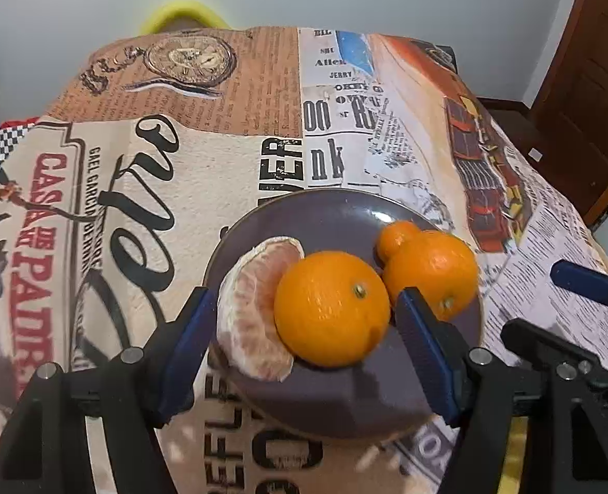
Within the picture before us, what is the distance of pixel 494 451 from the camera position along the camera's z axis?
46mm

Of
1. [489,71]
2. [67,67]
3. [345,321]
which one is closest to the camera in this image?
[345,321]

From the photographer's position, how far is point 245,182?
0.281 m

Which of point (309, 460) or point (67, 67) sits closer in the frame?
point (309, 460)

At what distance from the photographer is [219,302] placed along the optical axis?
18.3cm

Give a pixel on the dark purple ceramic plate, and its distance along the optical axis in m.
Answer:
(339,212), 0.255 m

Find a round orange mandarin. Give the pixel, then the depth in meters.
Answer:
(331, 309), 0.158 meters

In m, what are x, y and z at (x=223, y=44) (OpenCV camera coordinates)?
(-0.120, -0.290, 0.386)

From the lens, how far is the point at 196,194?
0.264 metres

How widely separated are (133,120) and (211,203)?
138mm

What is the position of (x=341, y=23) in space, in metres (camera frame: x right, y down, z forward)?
(0.148, -0.885, 1.039)

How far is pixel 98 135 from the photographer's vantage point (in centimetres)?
27.2

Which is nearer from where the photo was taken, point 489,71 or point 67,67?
point 67,67

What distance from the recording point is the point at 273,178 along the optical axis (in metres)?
0.287

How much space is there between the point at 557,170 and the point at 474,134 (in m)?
1.612

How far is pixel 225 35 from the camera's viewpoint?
40.4cm

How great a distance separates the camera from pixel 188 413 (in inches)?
6.45

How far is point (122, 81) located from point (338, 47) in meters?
0.316

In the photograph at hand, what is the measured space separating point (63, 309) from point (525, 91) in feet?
7.982
